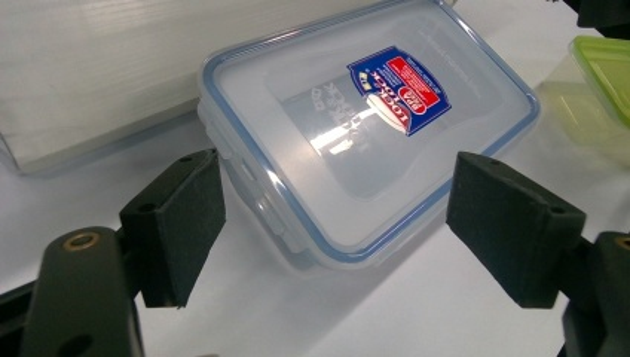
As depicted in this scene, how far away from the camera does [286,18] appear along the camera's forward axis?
266mm

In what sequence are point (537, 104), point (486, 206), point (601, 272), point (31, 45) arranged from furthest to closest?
point (537, 104), point (31, 45), point (486, 206), point (601, 272)

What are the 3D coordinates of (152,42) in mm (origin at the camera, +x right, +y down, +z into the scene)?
(-111, -93, 217)

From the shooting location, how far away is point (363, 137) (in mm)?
172

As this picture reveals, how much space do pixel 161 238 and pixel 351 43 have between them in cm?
16.9

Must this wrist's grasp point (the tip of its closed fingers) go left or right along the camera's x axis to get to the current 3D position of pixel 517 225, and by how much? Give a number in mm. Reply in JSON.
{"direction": "right", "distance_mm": 46}

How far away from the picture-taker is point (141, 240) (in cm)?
7.0

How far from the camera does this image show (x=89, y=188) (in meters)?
0.178

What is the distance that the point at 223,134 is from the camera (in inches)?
6.34

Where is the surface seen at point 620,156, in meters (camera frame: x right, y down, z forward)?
(0.328, -0.023, 0.344)

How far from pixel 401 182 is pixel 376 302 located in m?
0.080

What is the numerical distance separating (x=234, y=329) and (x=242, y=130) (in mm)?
104

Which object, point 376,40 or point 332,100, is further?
point 376,40

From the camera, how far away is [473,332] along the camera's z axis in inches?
8.20

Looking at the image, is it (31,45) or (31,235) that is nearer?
(31,235)

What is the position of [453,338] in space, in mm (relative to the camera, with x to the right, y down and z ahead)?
(88, 101, 203)

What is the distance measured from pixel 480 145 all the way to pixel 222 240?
0.542 feet

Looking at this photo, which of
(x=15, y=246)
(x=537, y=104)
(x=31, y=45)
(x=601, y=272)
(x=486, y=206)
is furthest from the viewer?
(x=537, y=104)

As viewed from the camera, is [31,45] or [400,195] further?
[31,45]

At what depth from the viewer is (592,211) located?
294mm

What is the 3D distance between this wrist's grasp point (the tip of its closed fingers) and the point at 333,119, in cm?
6.9

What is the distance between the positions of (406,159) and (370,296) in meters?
0.088

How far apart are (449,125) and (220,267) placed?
6.22 inches

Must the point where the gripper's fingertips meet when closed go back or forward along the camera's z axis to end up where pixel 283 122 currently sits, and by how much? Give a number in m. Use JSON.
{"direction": "forward", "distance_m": 0.054}

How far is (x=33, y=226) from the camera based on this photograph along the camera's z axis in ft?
0.533

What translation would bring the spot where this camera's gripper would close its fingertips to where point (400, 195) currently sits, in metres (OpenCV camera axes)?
(0.039, 0.013, 0.058)

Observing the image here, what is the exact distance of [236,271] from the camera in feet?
0.598
